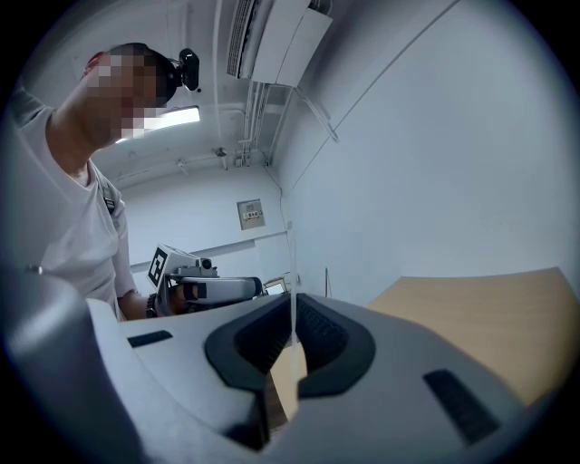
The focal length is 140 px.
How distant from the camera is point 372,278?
1.059 metres

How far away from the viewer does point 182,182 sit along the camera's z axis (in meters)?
2.078

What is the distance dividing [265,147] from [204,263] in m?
2.590

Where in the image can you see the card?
[292, 258]

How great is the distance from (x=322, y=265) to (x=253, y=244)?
4.217 ft

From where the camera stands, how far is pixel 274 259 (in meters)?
2.431

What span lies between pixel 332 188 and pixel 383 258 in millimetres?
805

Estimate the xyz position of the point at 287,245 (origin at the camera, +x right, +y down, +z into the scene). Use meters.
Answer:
(-0.098, 0.298, 2.532)

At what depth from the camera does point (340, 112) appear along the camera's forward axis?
0.938m

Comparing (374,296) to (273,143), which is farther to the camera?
(273,143)

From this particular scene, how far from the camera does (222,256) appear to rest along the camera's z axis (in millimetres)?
2212

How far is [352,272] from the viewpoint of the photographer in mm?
1271

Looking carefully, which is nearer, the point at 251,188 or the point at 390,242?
the point at 390,242

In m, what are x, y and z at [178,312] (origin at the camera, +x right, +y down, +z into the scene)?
(-0.166, 0.121, 0.147)

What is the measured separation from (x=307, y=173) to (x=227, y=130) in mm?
1544

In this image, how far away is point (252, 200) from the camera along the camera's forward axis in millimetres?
2448

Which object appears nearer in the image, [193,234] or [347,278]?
[347,278]

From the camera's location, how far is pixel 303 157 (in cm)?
164.7
